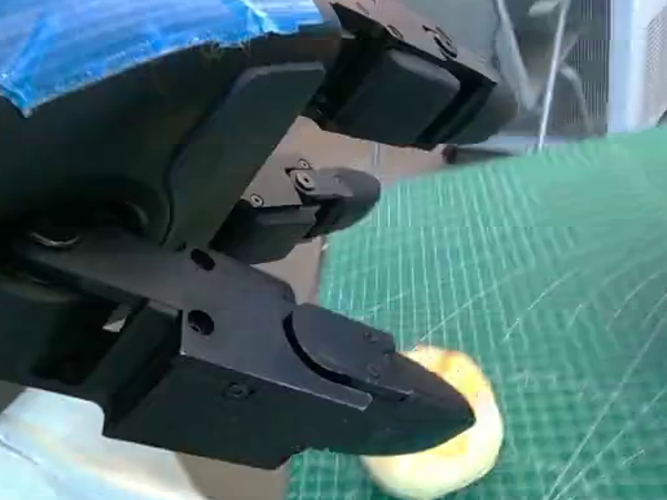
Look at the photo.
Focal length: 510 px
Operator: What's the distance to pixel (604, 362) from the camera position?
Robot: I'd say 29.4 cm.
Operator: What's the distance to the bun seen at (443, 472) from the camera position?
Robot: I'd say 23.5 cm.
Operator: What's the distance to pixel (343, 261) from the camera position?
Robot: I'd say 43.9 cm.
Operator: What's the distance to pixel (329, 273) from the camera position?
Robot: I'd say 43.2 cm.
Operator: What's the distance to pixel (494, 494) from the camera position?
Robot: I'd say 25.1 cm.
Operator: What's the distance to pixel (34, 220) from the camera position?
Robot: I'd say 5.8 cm.
